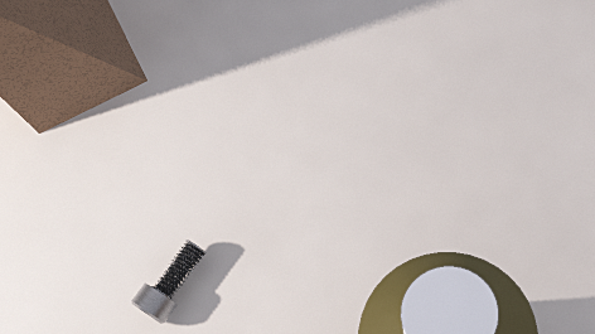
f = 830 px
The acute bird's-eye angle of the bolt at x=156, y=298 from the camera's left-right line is 55°.
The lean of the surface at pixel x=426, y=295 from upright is 90°.
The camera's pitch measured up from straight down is 25°.
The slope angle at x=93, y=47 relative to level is 68°.
